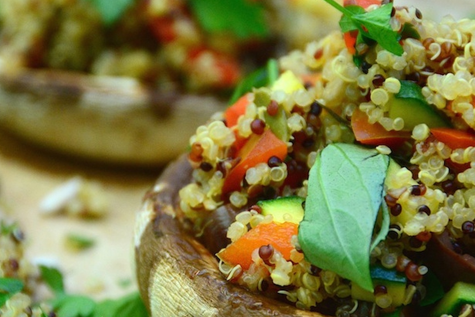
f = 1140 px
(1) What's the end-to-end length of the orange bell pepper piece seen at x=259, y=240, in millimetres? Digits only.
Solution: 16
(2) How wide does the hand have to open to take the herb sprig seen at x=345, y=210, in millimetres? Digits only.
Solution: 16
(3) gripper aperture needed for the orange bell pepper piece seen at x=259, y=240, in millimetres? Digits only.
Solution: 9
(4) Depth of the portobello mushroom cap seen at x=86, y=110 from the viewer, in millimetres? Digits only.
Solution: 342
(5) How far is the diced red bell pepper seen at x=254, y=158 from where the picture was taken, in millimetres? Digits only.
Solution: 236
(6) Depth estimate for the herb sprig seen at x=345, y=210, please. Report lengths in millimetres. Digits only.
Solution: 220
